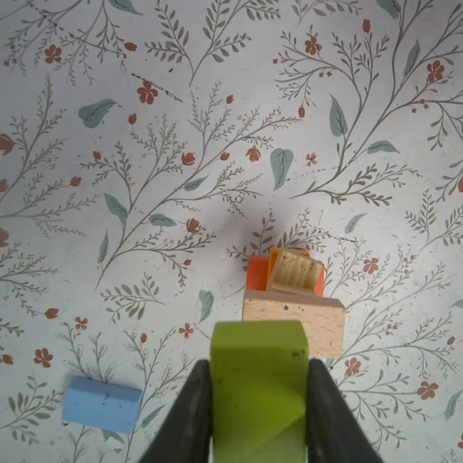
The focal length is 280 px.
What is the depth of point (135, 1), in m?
0.23
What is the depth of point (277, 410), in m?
0.09
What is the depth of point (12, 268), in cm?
24.5
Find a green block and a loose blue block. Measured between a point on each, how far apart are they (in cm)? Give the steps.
Green block: at (258, 406), depth ≈ 8.6 cm
Loose blue block: at (101, 406), depth ≈ 24.1 cm
Difference across the image ≈ 16.8 cm
Depth difference = 24.1 - 8.6 = 15.5 cm
Distance = sqrt(difference across the image^2 + depth difference^2) = sqrt(16.8^2 + 15.5^2) = 22.9 cm
